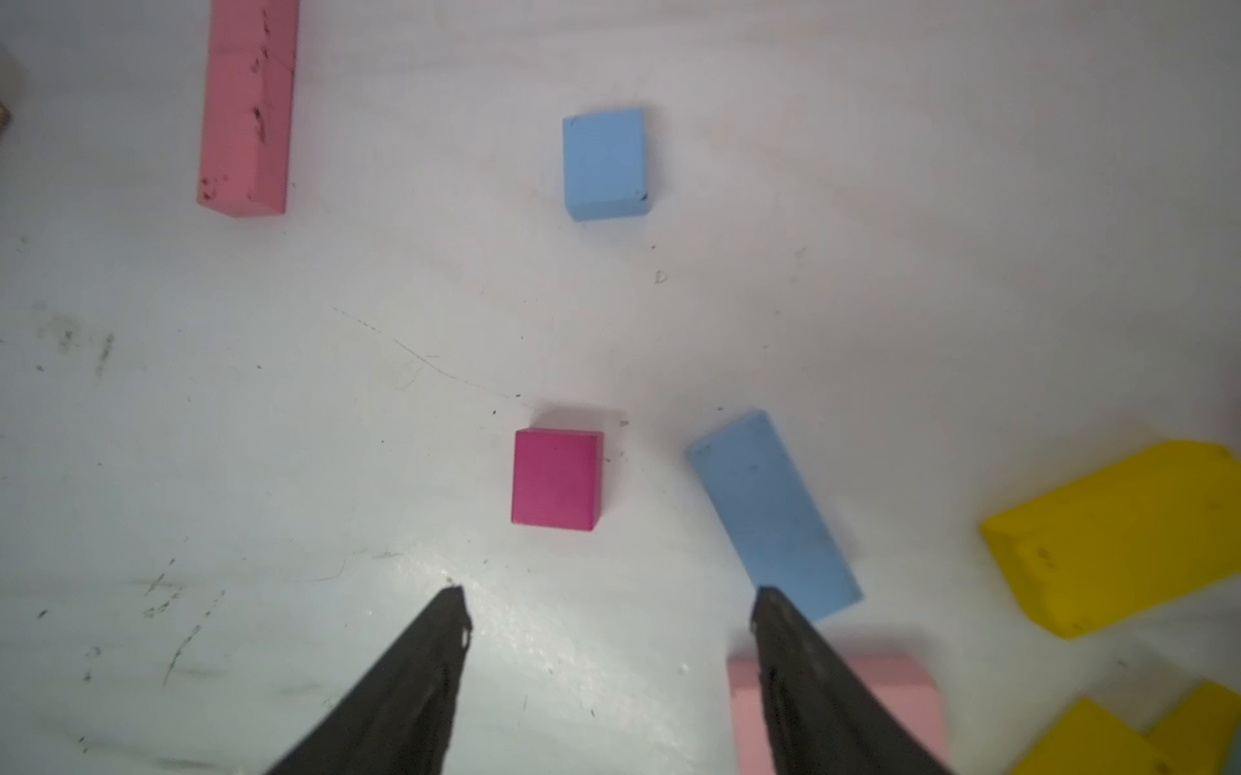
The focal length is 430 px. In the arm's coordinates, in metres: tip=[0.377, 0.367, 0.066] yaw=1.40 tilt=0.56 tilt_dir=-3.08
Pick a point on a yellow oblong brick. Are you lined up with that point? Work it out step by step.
Yellow oblong brick: pixel (1083, 526)
Where the gripper would land: (632, 537)
Gap right in the picture ≈ 0.130 m
Gap up in the picture ≈ 0.013 m
Picture right, in the arm's axes = (cos(yaw), sin(yaw)) = (cos(1.40), sin(1.40)) = (0.170, 0.985)
Picture up, in the arm's axes = (-sin(yaw), cos(yaw)) = (-0.985, 0.170)
Move = gap right * picture right + gap up * picture up = 0.130 * (0.170, 0.985) + 0.013 * (-0.985, 0.170) = (0.009, 0.130) m
Target = tip + move = (0.377, 0.367) + (0.009, 0.130) = (0.386, 0.497) m
Distance to move = sqrt(0.009^2 + 0.130^2) = 0.130 m
Lined up (within 0.02 m)? 0.130 >= 0.02, so no
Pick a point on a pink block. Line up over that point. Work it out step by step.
Pink block: pixel (558, 461)
Where the gripper would land: (632, 537)
Gap right in the picture ≈ -0.023 m
Gap up in the picture ≈ 0.027 m
Picture right, in the arm's axes = (cos(yaw), sin(yaw)) = (cos(1.40), sin(1.40)) = (0.170, 0.985)
Picture up, in the arm's axes = (-sin(yaw), cos(yaw)) = (-0.985, 0.170)
Move = gap right * picture right + gap up * picture up = -0.023 * (0.170, 0.985) + 0.027 * (-0.985, 0.170) = (-0.031, -0.018) m
Target = tip + move = (0.377, 0.367) + (-0.031, -0.018) = (0.346, 0.349) m
Distance to move = sqrt((-0.031)^2 + (-0.018)^2) = 0.036 m
Lined up before the move (within 0.02 m)? 0.036 >= 0.02, so no
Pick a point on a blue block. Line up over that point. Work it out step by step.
Blue block: pixel (786, 547)
Where the gripper would land: (632, 537)
Gap right in the picture ≈ 0.049 m
Gap up in the picture ≈ 0.003 m
Picture right, in the arm's axes = (cos(yaw), sin(yaw)) = (cos(1.40), sin(1.40)) = (0.170, 0.985)
Picture up, in the arm's axes = (-sin(yaw), cos(yaw)) = (-0.985, 0.170)
Move = gap right * picture right + gap up * picture up = 0.049 * (0.170, 0.985) + 0.003 * (-0.985, 0.170) = (0.005, 0.049) m
Target = tip + move = (0.377, 0.367) + (0.005, 0.049) = (0.382, 0.416) m
Distance to move = sqrt(0.005^2 + 0.049^2) = 0.049 m
Lined up before the move (within 0.02 m)? 0.049 >= 0.02, so no
